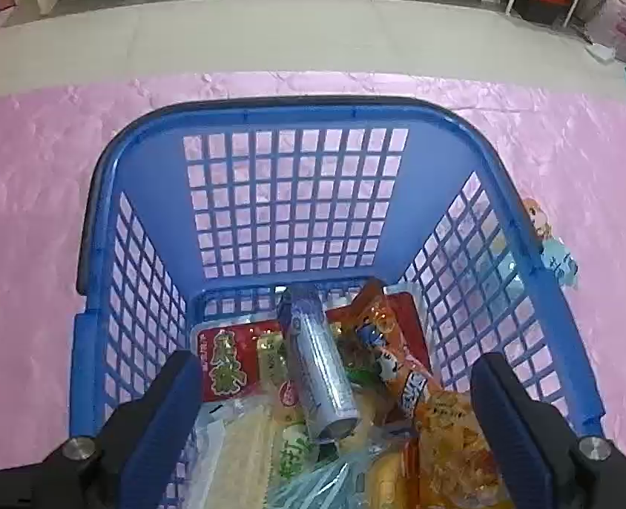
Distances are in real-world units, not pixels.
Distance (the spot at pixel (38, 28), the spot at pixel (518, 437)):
166 cm
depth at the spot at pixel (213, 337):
27 cm
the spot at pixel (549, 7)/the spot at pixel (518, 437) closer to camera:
the spot at pixel (518, 437)
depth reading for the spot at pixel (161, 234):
22 cm
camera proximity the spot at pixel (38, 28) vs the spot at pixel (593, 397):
the spot at pixel (593, 397)
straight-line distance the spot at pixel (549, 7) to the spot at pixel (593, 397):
182 cm
